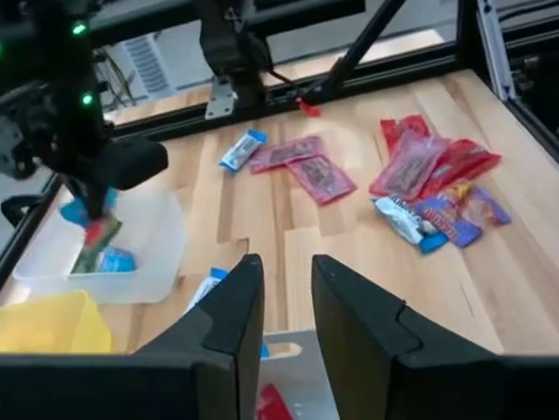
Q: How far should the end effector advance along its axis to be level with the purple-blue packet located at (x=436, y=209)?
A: 12.0 inches
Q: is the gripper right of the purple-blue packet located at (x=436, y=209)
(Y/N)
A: N
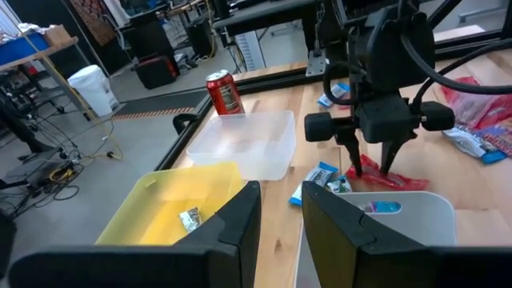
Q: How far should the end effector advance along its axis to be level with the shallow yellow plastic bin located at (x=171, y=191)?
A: 12.5 inches
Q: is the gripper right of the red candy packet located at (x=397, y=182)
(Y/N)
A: N
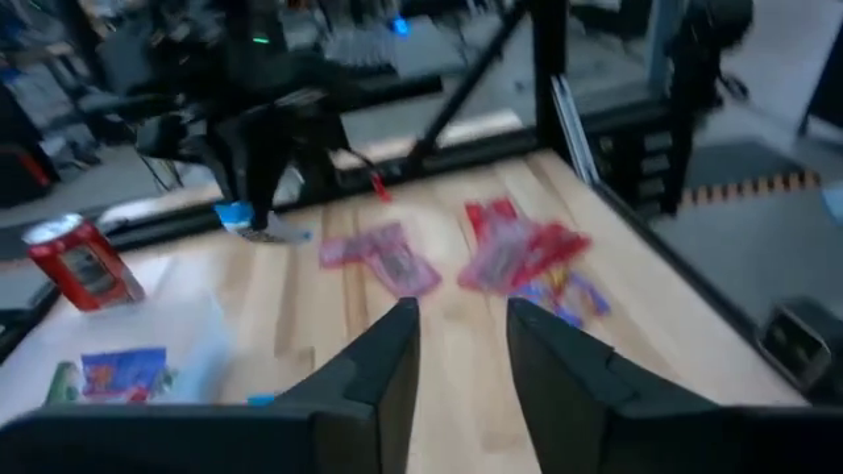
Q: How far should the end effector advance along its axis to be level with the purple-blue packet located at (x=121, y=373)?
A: 9.2 inches
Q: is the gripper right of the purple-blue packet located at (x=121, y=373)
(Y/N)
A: Y
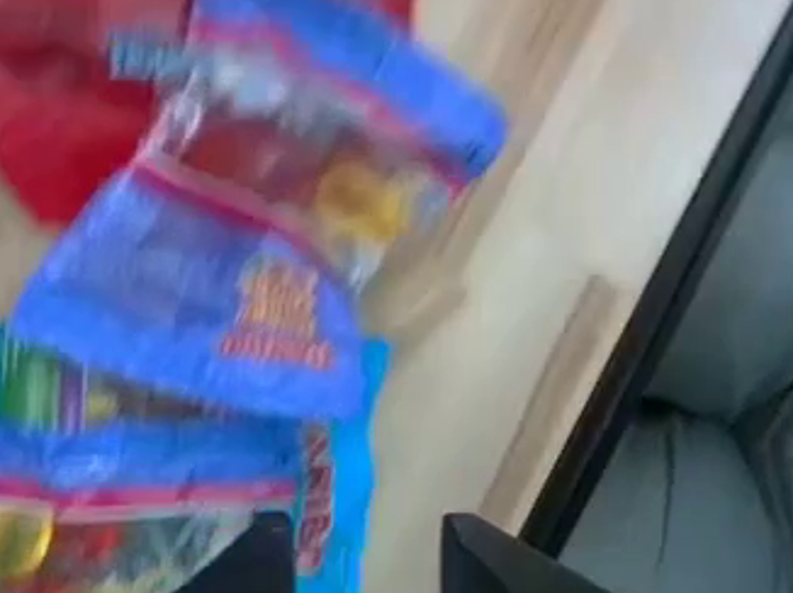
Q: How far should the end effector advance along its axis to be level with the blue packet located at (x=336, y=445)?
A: 3.2 inches
